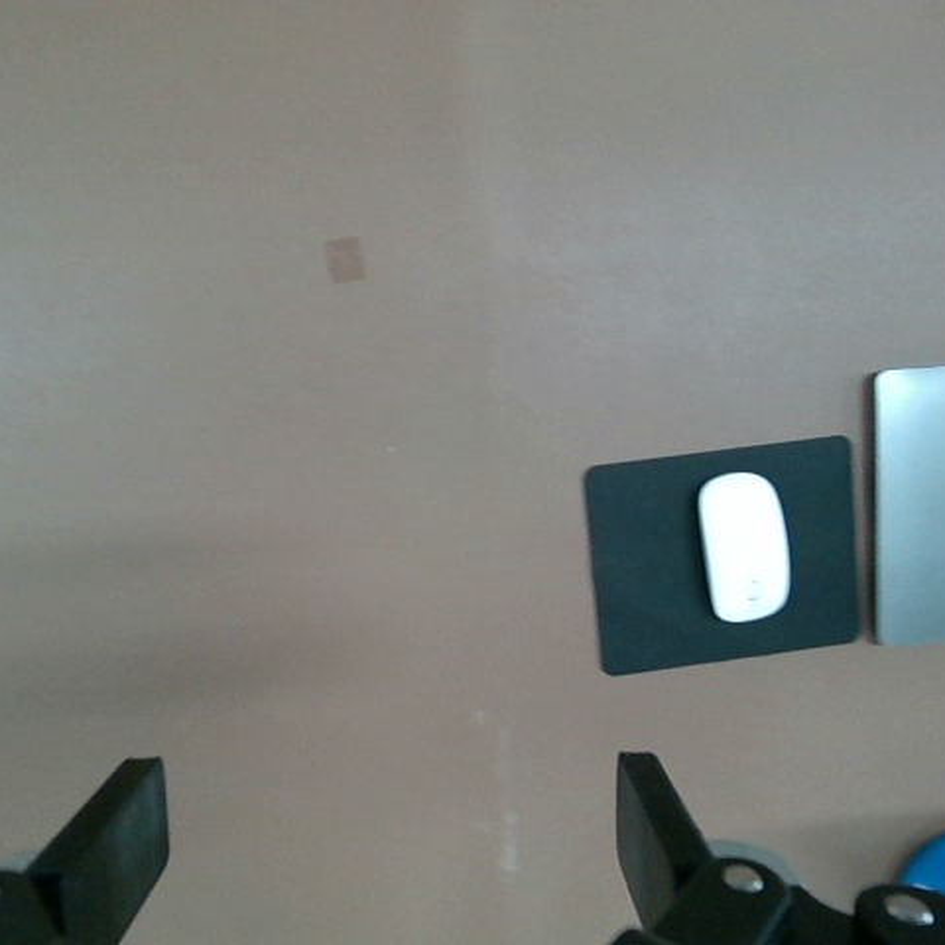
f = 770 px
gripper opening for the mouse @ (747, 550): 6.5cm
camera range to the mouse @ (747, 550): 56.5cm
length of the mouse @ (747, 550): 11.1cm
